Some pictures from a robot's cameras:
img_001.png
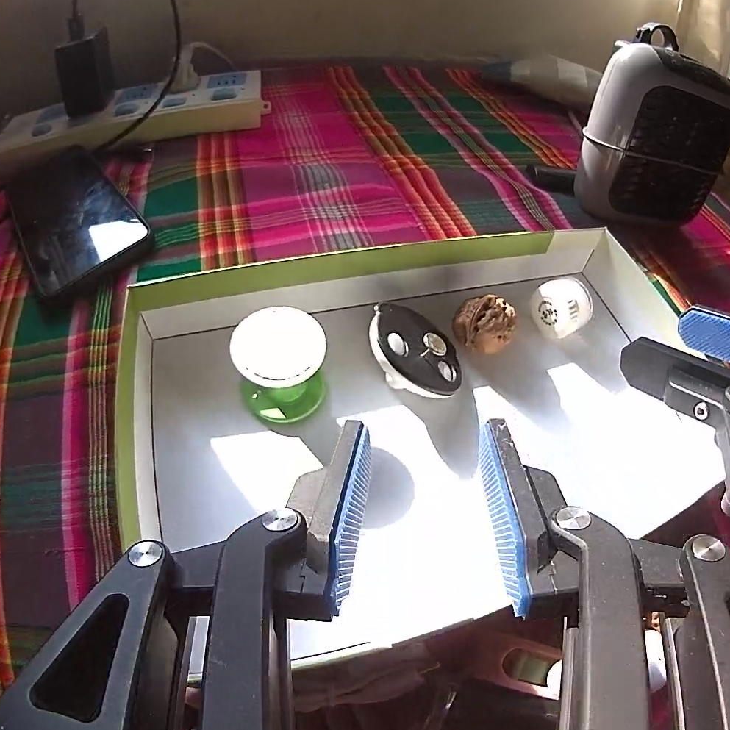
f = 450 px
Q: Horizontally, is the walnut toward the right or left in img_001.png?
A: Right.
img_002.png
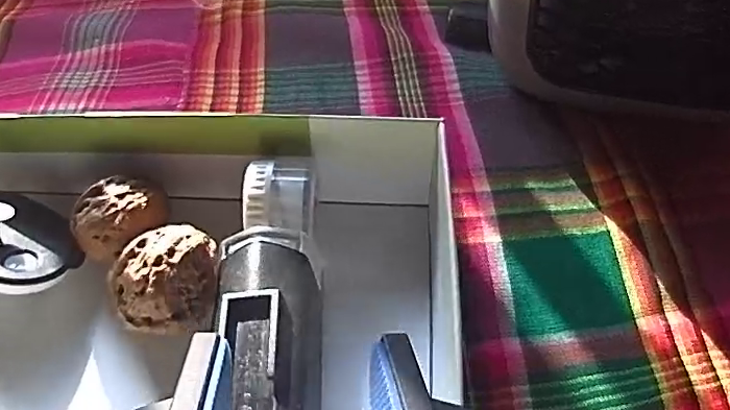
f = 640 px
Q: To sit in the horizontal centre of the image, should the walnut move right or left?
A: Right.
